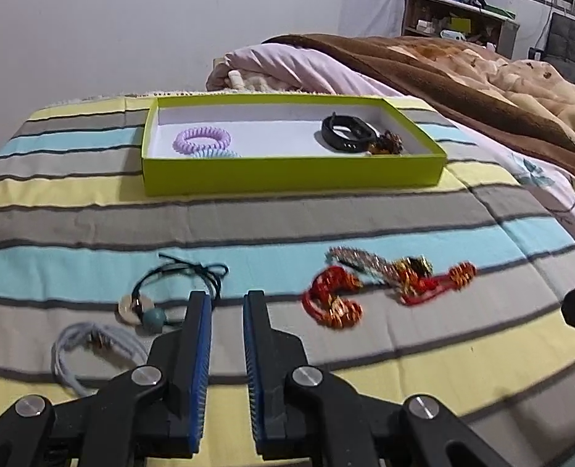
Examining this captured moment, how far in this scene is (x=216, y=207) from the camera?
293 mm

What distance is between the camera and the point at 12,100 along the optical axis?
94.3 centimetres

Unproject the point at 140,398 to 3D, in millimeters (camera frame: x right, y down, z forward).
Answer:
(-29, 34, 68)

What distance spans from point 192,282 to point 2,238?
0.505 ft

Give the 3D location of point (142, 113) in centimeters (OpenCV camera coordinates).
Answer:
(-17.6, -14.8, 42.4)

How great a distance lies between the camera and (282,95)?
1.384 feet

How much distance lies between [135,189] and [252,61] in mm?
556

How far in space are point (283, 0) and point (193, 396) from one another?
1794mm

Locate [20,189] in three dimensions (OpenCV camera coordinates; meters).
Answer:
(-0.237, -0.036, 0.276)

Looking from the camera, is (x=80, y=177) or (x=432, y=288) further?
(x=80, y=177)

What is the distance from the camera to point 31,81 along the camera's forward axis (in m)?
0.960

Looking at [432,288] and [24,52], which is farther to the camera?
[24,52]

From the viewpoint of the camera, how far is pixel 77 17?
37.52 inches

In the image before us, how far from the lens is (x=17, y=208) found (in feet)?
0.841

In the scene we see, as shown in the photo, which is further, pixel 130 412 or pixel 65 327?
pixel 65 327

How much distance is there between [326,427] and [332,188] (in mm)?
276

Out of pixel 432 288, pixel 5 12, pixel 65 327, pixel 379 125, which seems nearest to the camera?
pixel 65 327

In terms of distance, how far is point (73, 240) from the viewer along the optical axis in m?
0.240

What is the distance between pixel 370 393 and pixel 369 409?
0.120 metres

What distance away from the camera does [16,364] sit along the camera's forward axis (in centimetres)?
15.9

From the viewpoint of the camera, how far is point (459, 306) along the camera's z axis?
0.238 metres

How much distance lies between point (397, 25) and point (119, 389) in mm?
2694

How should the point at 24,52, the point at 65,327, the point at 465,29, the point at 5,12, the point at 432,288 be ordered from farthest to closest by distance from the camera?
the point at 465,29
the point at 24,52
the point at 5,12
the point at 432,288
the point at 65,327
